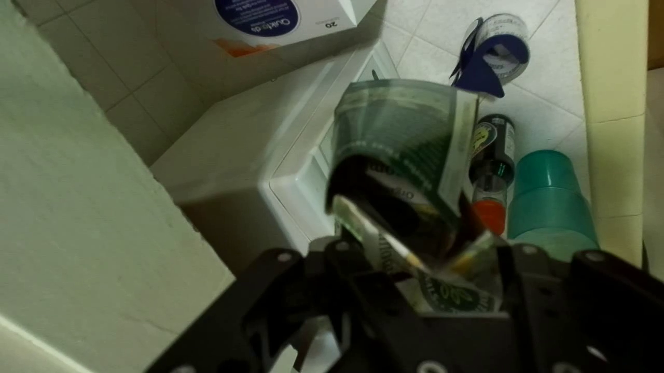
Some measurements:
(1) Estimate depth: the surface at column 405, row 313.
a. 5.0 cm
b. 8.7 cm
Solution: b. 8.7 cm
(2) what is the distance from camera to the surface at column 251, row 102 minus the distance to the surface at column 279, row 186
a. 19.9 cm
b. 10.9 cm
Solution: a. 19.9 cm
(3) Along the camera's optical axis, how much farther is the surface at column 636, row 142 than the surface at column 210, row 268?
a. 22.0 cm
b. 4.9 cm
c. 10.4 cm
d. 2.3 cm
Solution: a. 22.0 cm
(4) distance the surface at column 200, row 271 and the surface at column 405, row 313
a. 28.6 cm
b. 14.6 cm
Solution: b. 14.6 cm
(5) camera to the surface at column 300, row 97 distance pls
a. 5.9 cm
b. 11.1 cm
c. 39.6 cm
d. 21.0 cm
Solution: c. 39.6 cm
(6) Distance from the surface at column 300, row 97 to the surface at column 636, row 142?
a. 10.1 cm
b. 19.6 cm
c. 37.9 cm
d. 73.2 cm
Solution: c. 37.9 cm
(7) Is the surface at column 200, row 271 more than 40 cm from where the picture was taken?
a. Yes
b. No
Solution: b. No
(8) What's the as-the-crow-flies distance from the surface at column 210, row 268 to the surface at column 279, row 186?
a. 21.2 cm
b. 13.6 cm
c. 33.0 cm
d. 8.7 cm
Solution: d. 8.7 cm
